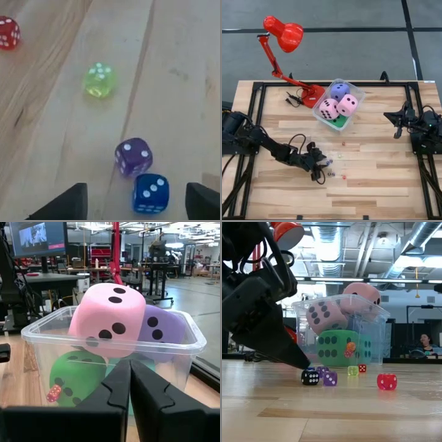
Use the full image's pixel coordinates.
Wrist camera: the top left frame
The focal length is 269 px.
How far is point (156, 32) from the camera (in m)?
0.185
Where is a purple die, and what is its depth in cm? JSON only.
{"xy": [133, 156], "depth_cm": 11.8}
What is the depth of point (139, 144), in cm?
12.0
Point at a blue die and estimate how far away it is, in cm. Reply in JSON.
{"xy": [150, 194], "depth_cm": 11.0}
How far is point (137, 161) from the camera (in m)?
0.118
